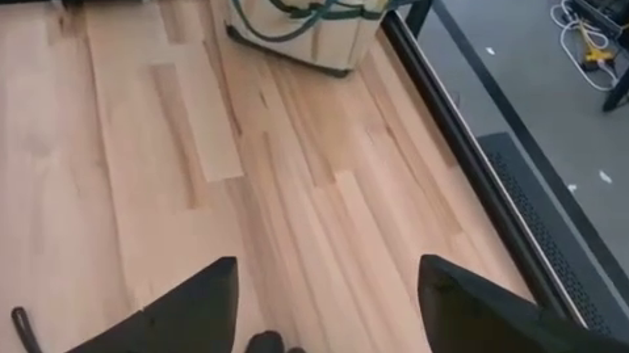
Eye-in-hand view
fingertips to the bag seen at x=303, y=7 under 0.27 metres?
Answer:
no
